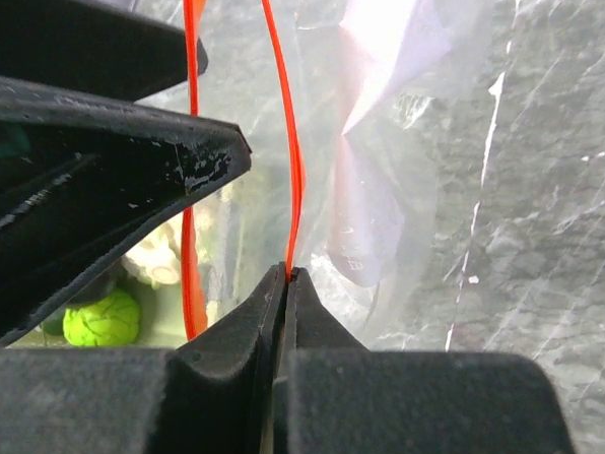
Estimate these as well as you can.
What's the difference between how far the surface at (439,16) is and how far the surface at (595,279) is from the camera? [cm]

10

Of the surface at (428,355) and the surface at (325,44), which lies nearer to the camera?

surface at (428,355)

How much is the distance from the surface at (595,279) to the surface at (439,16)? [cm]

26

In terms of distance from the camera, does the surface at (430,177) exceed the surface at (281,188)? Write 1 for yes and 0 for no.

0

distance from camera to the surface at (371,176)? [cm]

40

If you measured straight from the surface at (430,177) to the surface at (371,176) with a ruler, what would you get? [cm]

5

